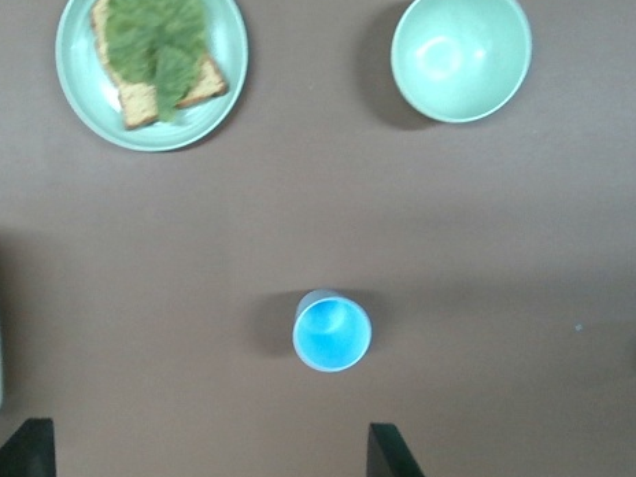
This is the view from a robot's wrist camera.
side shift to align with the sky-blue cup seen at 331,328 (meters; positive means right): 0.106
forward distance from the jaw tips along the tool axis to the sky-blue cup seen at 331,328 (meters): 0.432
